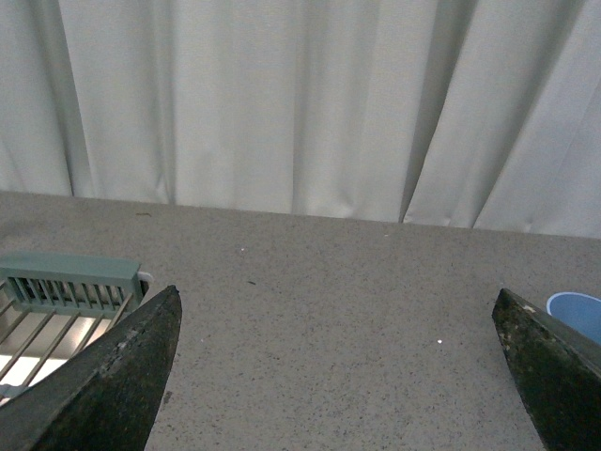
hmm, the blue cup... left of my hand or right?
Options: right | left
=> right
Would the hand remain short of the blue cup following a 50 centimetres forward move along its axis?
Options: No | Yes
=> No
